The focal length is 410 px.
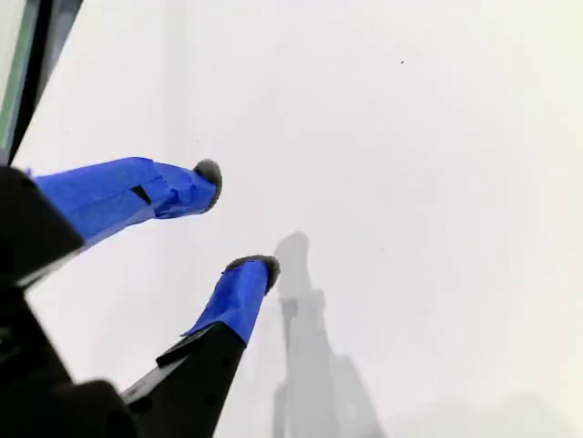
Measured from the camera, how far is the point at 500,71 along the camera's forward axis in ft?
0.38

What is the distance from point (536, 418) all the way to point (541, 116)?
7.5 centimetres

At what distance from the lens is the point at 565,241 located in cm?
9.9

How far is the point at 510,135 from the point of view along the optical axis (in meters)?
0.11

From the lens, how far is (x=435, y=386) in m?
0.11

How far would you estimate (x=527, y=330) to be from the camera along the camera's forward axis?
4.05 inches

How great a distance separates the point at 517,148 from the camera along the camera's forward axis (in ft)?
0.36

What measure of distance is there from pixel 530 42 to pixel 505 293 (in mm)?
68

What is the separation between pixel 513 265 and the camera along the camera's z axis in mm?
107

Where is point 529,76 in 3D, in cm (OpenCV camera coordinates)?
(6.3, -3.8, 11.2)

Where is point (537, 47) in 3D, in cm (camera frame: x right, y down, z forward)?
(6.5, -4.6, 11.1)

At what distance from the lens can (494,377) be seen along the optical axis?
0.346ft

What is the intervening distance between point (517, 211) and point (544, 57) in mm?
41

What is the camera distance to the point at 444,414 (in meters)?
0.11

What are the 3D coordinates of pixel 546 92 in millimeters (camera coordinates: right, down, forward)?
(66, -33, 108)

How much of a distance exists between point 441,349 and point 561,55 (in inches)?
3.29

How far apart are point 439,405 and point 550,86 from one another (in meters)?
0.09
